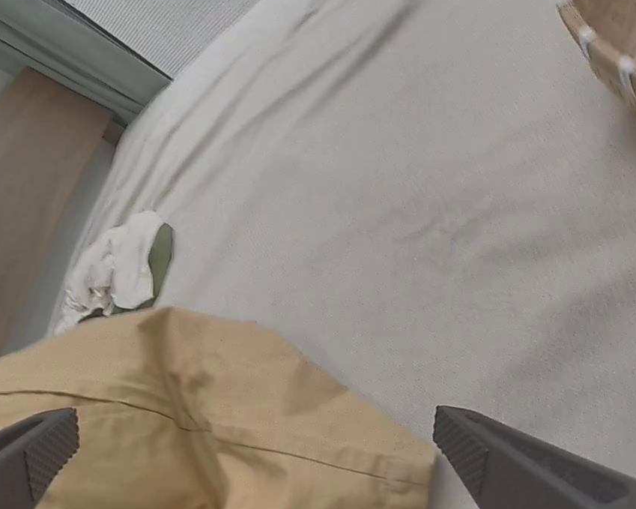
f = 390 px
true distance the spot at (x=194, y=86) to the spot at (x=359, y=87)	26.8 inches
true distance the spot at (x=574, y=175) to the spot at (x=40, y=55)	59.3 inches
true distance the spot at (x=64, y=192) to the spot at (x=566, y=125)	50.3 inches
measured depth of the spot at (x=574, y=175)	8.4 inches
